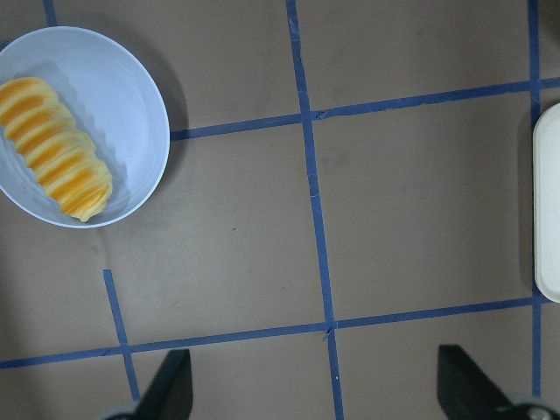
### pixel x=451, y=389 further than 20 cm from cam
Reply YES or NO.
NO.

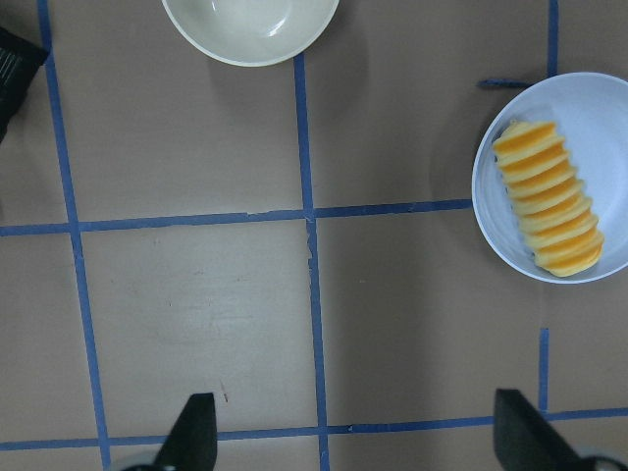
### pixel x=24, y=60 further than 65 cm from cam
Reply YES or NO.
NO.

